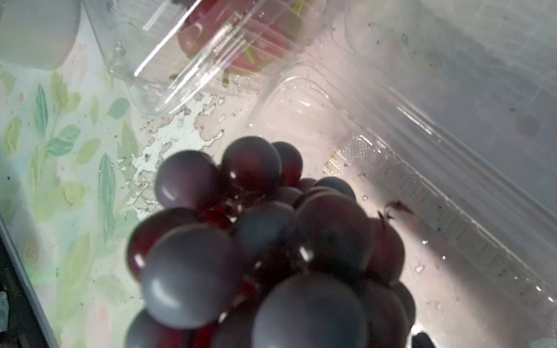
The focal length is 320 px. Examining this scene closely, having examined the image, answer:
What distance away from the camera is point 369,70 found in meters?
0.17

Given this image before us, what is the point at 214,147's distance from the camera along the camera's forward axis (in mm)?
233

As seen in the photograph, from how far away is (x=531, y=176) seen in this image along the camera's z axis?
0.397 feet

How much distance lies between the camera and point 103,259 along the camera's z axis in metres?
0.30

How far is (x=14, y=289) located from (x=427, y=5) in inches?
16.85

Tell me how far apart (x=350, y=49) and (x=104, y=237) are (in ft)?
0.81

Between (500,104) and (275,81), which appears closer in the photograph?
(500,104)

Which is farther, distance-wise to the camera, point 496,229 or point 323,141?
point 323,141

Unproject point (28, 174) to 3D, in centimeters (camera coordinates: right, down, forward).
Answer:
(-23.4, -0.1, 37.9)

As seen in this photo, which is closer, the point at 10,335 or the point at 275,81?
the point at 275,81

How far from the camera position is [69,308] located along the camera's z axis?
33.2cm

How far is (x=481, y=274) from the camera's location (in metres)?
0.13

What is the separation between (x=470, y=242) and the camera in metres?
0.14

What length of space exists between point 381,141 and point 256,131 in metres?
0.08

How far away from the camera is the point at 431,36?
147mm

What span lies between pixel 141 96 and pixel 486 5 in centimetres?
24.8

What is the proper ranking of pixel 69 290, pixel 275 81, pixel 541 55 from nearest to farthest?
pixel 541 55, pixel 275 81, pixel 69 290

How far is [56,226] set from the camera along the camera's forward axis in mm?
347

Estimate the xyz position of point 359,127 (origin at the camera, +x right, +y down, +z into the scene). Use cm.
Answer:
(4.5, -2.3, 17.0)

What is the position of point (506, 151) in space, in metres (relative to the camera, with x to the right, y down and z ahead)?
(0.102, -0.009, 0.127)

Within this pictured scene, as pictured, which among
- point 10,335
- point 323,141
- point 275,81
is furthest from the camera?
point 10,335

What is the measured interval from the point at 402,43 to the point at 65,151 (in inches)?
12.34

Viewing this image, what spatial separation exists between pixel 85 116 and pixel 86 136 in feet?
0.05
